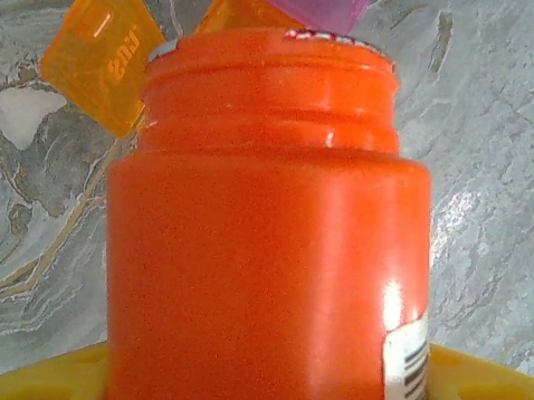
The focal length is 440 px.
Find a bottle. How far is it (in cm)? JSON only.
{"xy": [270, 211], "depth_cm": 5.1}
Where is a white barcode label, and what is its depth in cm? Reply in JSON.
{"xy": [404, 343], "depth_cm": 5.7}
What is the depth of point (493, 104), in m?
0.166
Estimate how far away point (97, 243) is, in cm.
14.0
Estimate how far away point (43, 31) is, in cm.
14.1
